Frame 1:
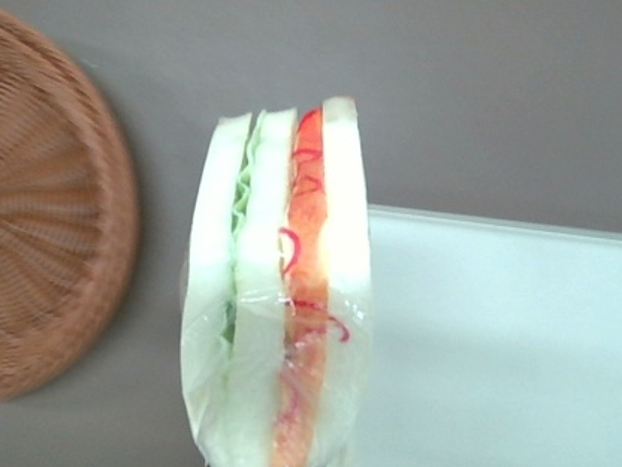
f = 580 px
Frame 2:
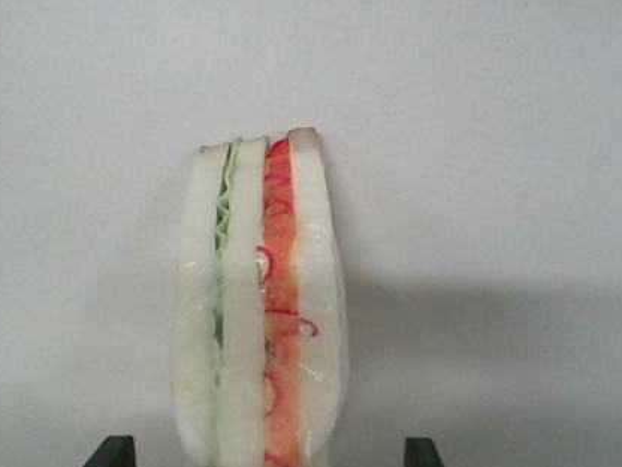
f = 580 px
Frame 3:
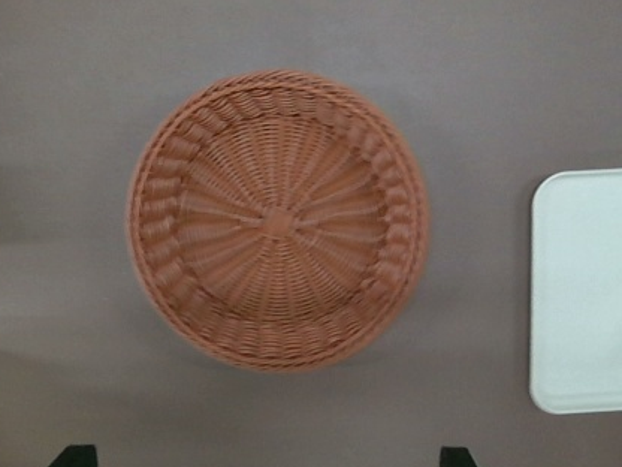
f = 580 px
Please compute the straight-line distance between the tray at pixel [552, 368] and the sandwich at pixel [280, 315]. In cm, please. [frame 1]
41.0 cm
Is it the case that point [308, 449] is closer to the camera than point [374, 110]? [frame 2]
Yes
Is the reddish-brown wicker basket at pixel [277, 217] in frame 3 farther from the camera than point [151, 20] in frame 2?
Yes
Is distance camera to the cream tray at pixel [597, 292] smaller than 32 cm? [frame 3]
No
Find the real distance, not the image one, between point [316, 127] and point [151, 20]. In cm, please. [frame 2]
7.4 cm
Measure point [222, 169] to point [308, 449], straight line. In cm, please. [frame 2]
11.1 cm
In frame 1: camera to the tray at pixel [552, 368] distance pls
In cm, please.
48.3 cm
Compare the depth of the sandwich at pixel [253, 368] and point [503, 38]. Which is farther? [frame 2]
Point [503, 38]
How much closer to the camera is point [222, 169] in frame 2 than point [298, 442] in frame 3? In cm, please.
42.8 cm
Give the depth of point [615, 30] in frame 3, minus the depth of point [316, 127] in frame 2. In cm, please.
36.2 cm
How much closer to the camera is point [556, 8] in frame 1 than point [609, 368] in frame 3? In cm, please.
16.3 cm
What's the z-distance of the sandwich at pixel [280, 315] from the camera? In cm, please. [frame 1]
14.5 cm
